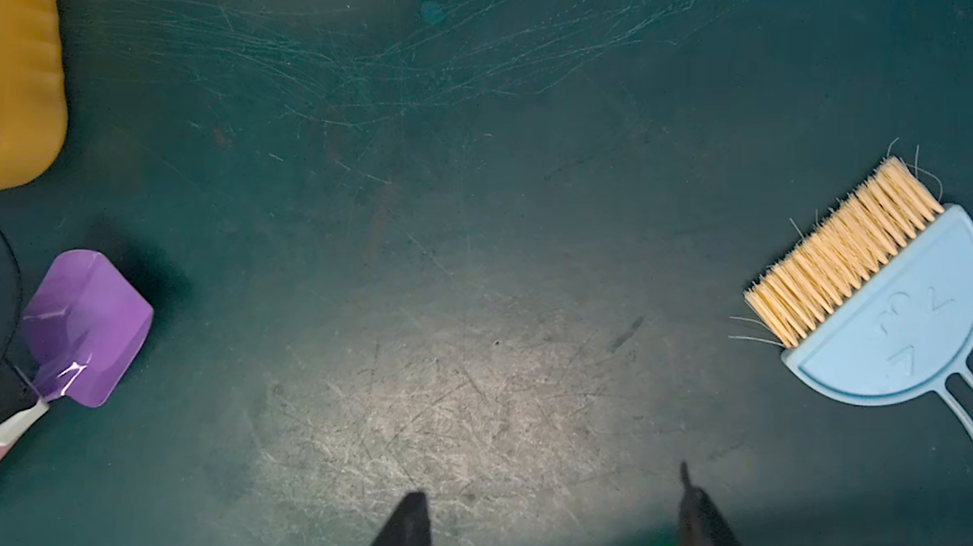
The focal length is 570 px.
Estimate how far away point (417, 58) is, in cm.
31.9
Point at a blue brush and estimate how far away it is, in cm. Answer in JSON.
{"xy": [870, 301], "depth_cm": 31.3}
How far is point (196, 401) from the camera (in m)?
0.342
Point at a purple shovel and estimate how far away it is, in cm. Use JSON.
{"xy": [85, 322], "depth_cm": 31.8}
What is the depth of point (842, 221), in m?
0.312
